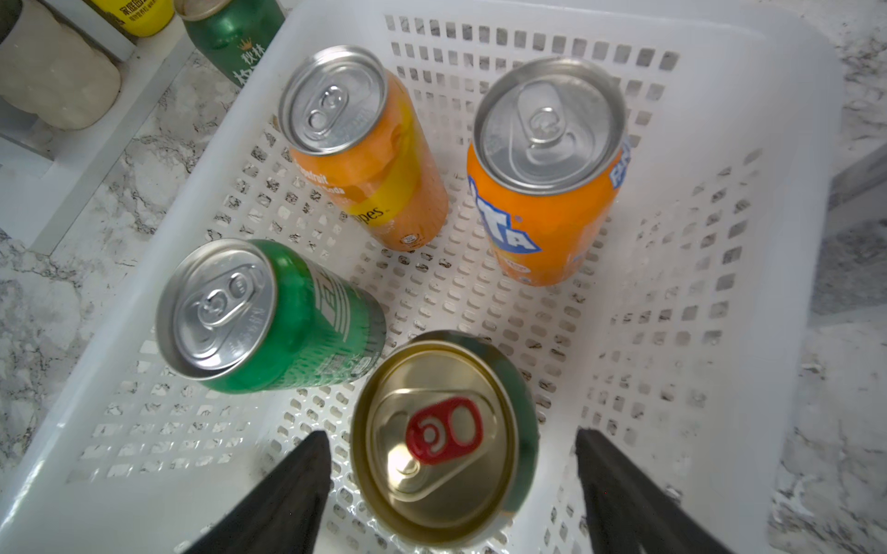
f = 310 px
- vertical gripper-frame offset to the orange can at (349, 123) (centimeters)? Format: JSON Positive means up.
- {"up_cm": 8.3}
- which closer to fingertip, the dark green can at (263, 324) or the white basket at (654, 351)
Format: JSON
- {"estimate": "dark green can"}
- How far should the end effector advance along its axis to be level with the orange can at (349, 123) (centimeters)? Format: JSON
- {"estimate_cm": 8.2}
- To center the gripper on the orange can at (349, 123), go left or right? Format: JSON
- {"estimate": "left"}
